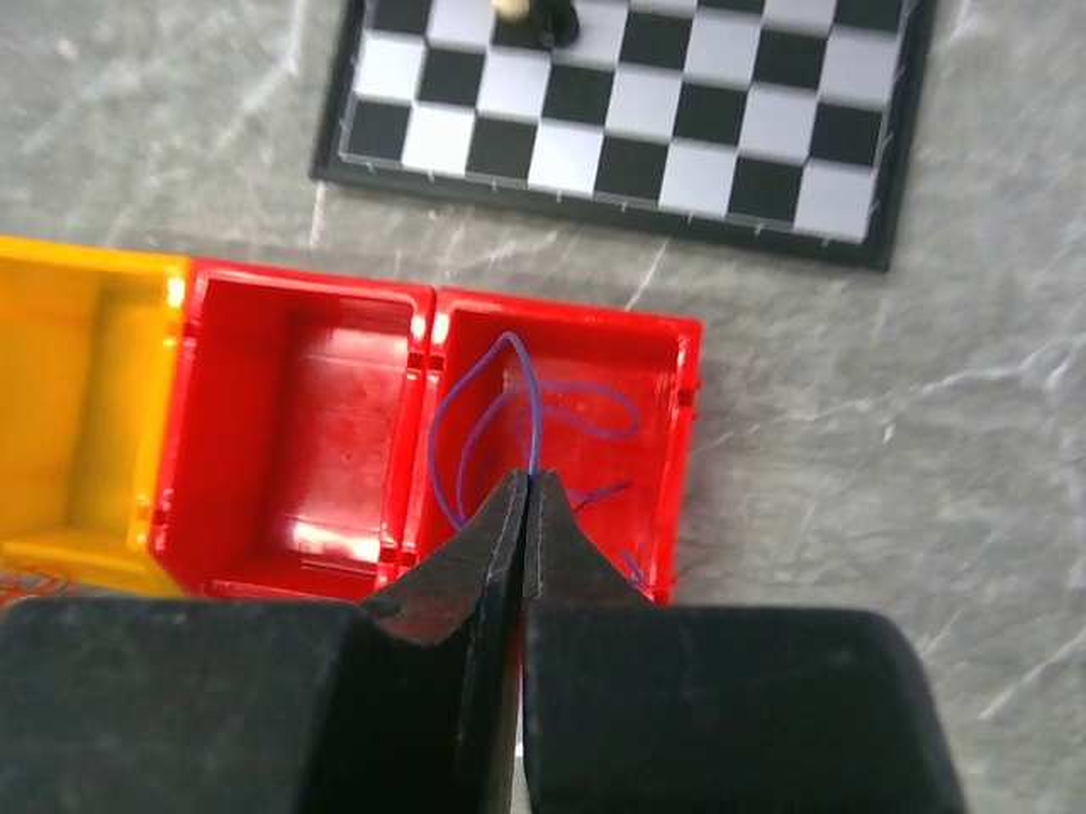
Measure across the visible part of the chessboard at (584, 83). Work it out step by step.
Physical size ≈ 31.2 cm
Opposite edges: (340, 44), (910, 135)
Size in pixels = √((910 - 340)² + (135 - 44)²) = 577 px
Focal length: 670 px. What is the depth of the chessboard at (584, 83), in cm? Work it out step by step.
Distance = focal length × physical size / size in pixels = 670 × 31.2 / 577 = 36.2 cm
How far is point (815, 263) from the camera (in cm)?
36.3
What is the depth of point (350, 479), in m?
0.382
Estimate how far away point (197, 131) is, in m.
0.400
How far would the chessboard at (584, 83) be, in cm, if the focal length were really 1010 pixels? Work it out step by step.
Distance = focal length × physical size / size in pixels = 1010 × 31.2 / 577 = 54.6 cm
